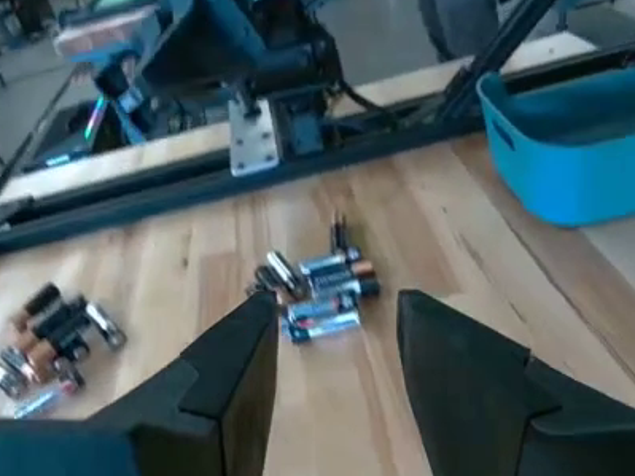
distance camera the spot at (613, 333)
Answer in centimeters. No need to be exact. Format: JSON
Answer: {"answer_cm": 31}
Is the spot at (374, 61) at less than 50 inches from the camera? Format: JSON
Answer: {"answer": false}
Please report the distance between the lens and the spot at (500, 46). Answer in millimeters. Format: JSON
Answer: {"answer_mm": 475}
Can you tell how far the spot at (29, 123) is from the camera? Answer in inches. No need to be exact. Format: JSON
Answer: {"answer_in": 131}
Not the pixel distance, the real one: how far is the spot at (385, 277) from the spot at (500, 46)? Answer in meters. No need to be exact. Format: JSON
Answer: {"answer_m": 0.25}
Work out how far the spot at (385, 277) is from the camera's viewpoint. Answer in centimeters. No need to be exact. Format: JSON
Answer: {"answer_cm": 39}
